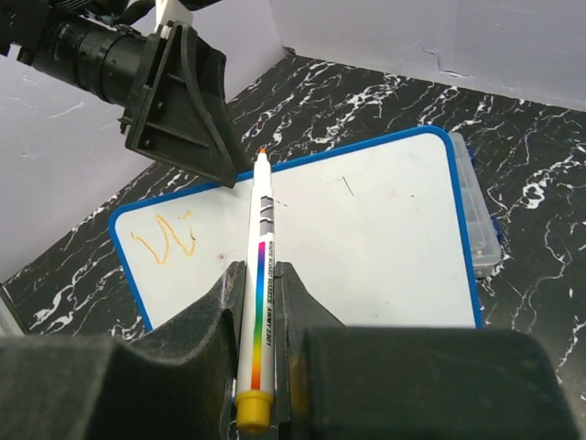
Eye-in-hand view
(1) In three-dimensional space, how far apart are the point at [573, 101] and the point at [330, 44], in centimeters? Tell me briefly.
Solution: I get 44.2 cm.
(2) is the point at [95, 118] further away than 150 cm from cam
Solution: No
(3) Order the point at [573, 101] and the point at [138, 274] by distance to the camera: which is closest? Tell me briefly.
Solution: The point at [138, 274], I think.
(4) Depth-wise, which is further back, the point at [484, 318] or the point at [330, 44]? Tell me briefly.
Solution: The point at [330, 44] lies farther out.
